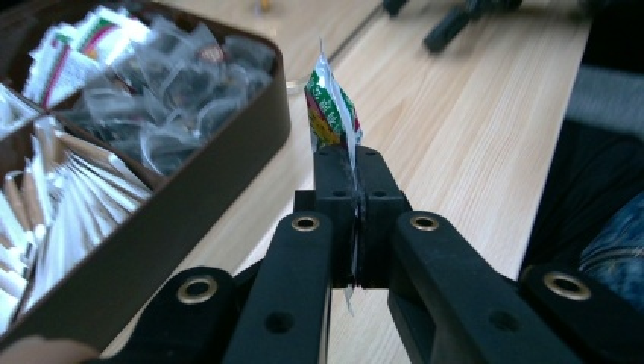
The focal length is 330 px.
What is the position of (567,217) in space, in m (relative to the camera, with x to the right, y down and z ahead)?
(0.231, 0.033, 0.308)

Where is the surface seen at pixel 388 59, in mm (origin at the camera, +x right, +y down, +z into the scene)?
(65, -120, 322)

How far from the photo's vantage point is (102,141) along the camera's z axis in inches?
7.76

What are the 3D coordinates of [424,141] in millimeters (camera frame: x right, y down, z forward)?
(80, -32, 259)

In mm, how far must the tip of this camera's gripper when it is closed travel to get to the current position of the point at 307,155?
150

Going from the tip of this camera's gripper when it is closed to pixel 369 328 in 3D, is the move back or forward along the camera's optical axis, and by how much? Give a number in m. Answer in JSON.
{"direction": "forward", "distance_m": 0.075}

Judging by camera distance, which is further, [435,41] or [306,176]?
[435,41]

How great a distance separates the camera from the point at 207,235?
0.718 feet

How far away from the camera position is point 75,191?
0.179 meters

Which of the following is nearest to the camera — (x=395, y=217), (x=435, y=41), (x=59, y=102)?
(x=395, y=217)

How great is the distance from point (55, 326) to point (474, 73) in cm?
34.8

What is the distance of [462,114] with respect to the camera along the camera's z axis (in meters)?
0.275

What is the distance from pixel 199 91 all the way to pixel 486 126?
0.727 feet

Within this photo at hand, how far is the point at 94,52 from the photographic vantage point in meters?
0.275

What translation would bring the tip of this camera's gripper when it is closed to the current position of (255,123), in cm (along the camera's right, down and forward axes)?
(-4.8, -3.4, 10.8)

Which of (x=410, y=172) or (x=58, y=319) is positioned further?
(x=410, y=172)

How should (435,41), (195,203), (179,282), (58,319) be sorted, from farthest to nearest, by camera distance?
(435,41) → (195,203) → (58,319) → (179,282)

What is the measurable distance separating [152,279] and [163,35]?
0.613 feet

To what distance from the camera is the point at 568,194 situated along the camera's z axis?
1.055 feet

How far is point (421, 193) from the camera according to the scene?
0.231 metres

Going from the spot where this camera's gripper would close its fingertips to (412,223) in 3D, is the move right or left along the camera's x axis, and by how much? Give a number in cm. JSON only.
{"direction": "right", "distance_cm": 1.7}

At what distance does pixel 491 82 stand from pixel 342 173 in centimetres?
26.3

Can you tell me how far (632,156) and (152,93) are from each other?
1.467 feet

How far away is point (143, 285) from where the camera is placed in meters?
0.185

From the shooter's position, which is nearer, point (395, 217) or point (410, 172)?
point (395, 217)

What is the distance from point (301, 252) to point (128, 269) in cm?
14.2

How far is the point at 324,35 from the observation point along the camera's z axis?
34.9 cm
